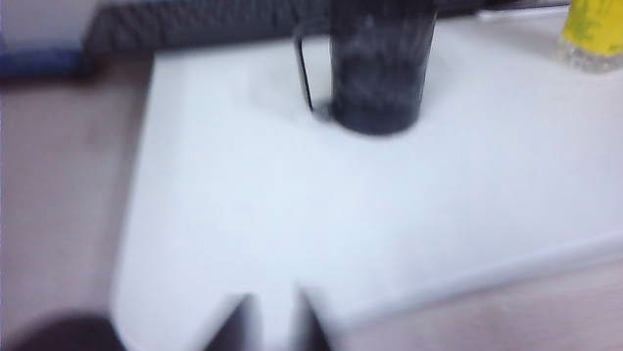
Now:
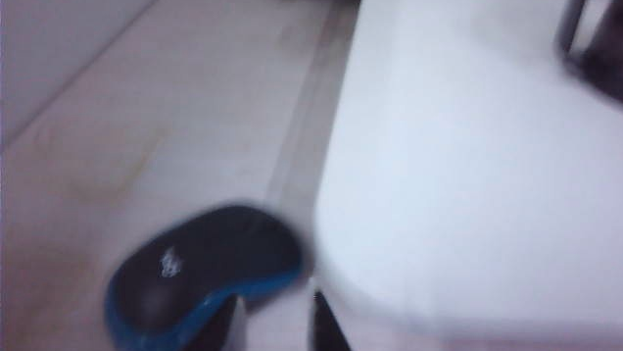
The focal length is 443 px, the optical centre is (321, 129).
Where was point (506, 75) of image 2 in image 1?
[274, 131]
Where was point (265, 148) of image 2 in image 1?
[84, 251]
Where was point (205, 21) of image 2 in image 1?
[5, 138]
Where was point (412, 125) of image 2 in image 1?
[198, 198]
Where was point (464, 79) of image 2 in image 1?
[241, 144]
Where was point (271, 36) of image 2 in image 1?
[78, 137]
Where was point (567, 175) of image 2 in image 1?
[317, 203]
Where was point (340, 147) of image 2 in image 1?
[135, 238]
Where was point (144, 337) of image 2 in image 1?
out of view
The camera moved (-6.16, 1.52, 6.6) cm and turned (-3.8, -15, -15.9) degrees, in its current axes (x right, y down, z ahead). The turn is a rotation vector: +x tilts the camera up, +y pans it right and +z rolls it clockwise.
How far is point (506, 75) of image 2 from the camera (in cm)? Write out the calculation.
Same point in image 1: (274, 131)
Lens distortion: small
Without the rotation = (274, 131) rotated by (3.8, 15, 15.9) degrees = (395, 105)
Shift in x = 395 - 506 = -111 px
Pixels from centre = 395 - 321 = 74 px
Depth = (focal length * move right - pixels from centre * move ahead) / shift = (443 * (-6.16) - 74 * 6.6) / (-111) = (-2728.88 - 488.4) / (-111) = -3217.28 / (-111) = 29.0 cm
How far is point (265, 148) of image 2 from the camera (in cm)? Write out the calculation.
Same point in image 1: (84, 251)
Lens distortion: small
Without the rotation = (84, 251) rotated by (3.8, 15, 15.9) degrees = (201, 163)
Shift in x = 201 - 265 = -64 px
Pixels from centre = 201 - 321 = -120 px
Depth = (focal length * move right - pixels from centre * move ahead) / shift = (443 * (-6.16) - (-120) * 6.6) / (-64) = (-2728.88 - (-792)) / (-64) = -1936.88 / (-64) = 30.3 cm
